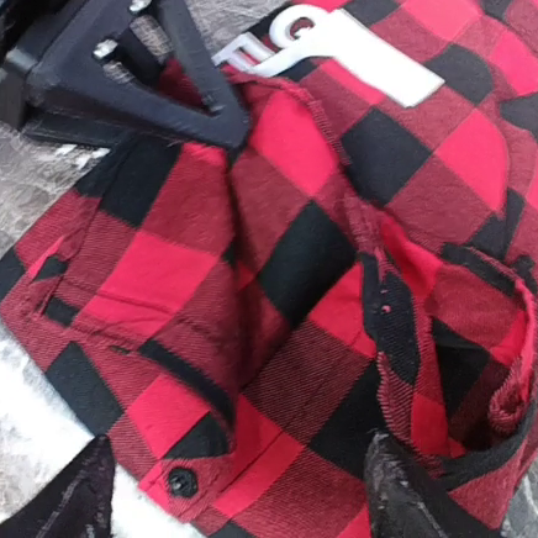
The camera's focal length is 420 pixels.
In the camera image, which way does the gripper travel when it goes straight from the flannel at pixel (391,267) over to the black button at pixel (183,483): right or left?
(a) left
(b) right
(a) left
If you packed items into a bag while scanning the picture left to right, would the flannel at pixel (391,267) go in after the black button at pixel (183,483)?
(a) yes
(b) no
(a) yes
